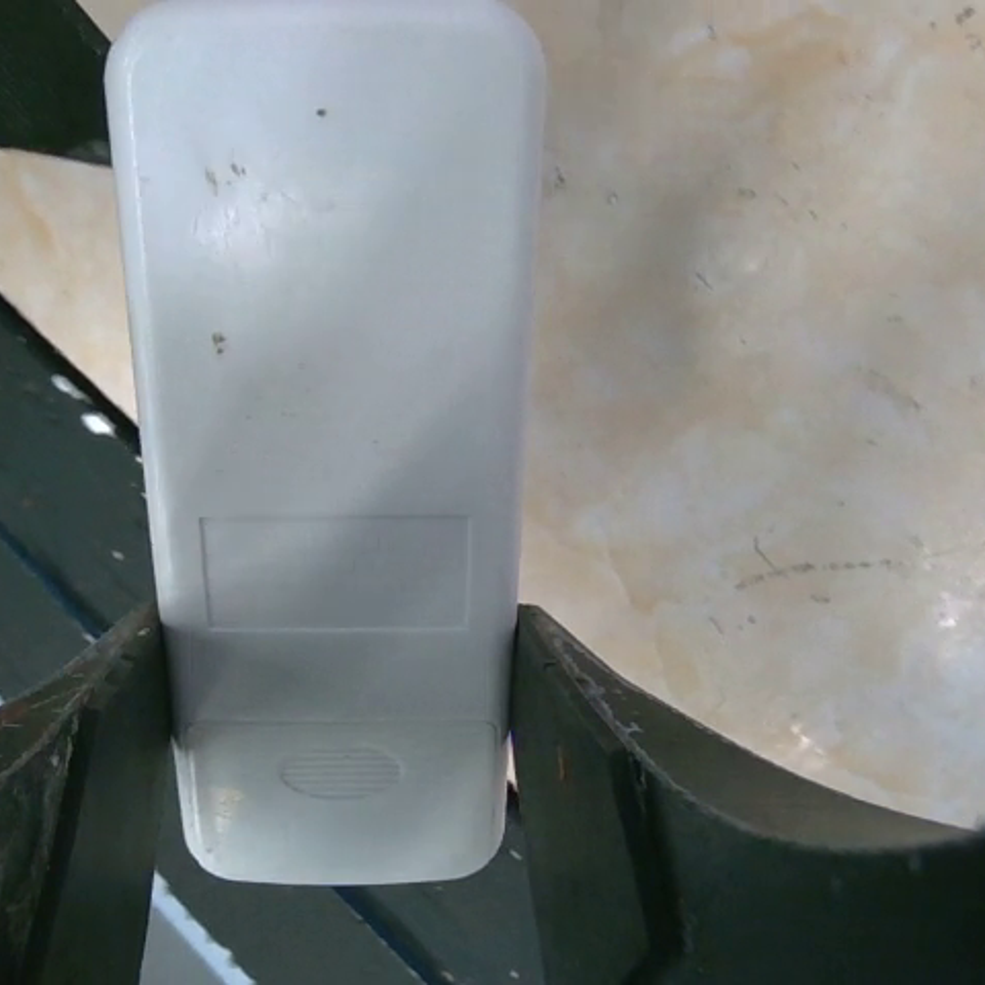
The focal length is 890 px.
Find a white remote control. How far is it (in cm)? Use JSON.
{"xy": [325, 122], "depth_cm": 10.5}
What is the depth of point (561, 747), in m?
0.10
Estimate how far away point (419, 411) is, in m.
0.12
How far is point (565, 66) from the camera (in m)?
0.20
